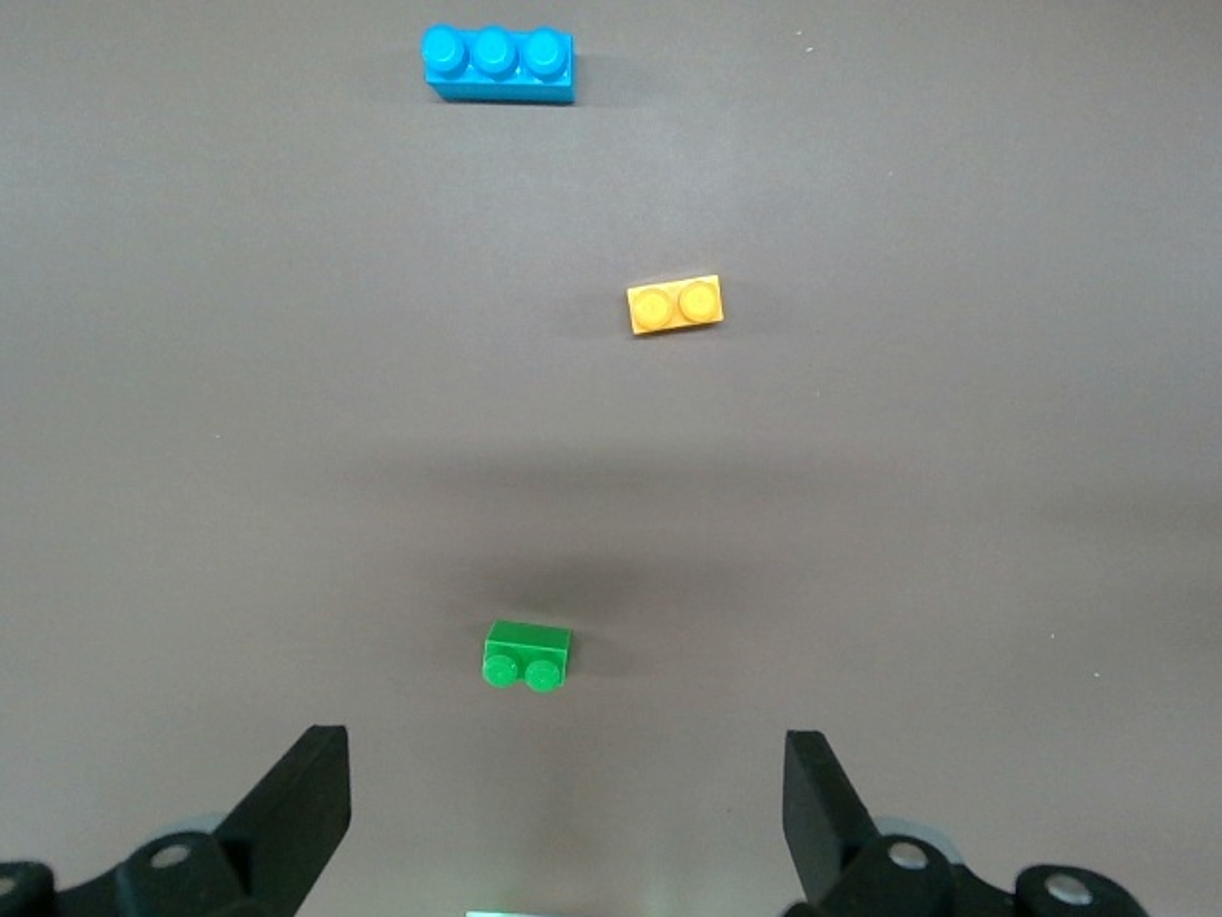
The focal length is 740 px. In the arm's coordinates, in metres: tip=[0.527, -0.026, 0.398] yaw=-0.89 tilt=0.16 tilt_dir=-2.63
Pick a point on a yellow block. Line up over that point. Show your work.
Yellow block: pixel (676, 304)
Where the gripper would land: (616, 421)
Gap right in the image ~ 0.044 m
Gap up in the image ~ 0.083 m
Image right, in the arm's axes = (cos(yaw), sin(yaw)) = (cos(-0.89), sin(-0.89)) = (0.629, -0.777)
Image up, in the arm's axes = (-sin(yaw), cos(yaw)) = (0.777, 0.629)
Move = gap right * image right + gap up * image up = 0.044 * (0.629, -0.777) + 0.083 * (0.777, 0.629) = (0.092, 0.018) m
New position = tip + move = (0.527, -0.026) + (0.092, 0.018) = (0.619, -0.008) m
Length of the move = sqrt(0.092**2 + 0.018**2) = 0.094 m
Lined up to begin with (within 0.02 m)? 0.094 >= 0.02, so no
